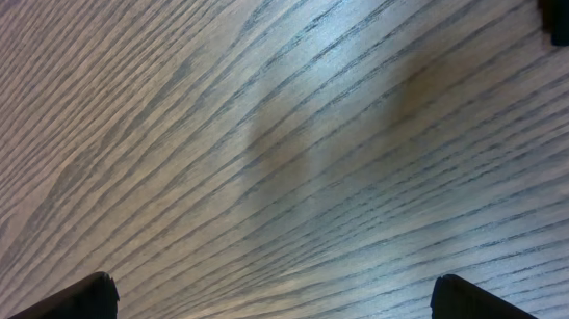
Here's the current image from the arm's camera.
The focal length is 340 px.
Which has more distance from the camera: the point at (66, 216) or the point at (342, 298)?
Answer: The point at (66, 216)
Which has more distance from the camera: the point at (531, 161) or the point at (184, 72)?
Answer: The point at (184, 72)
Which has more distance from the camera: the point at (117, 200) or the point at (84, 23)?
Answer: The point at (117, 200)
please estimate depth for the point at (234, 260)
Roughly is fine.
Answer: 0.19 m
